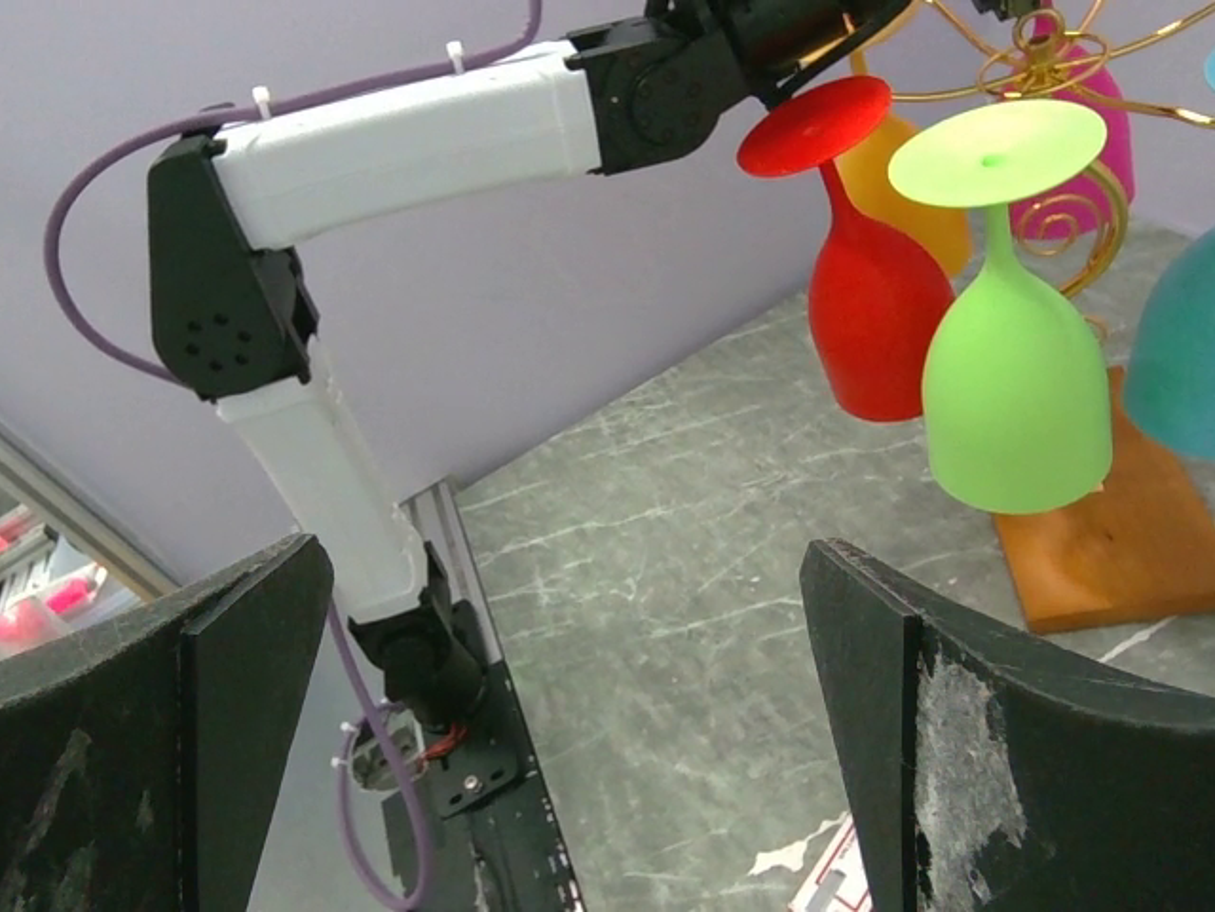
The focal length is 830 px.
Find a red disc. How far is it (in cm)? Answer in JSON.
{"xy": [830, 118], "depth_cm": 38.5}
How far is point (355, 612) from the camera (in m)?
0.549
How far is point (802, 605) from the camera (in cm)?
61.3
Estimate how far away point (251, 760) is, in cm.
11.5
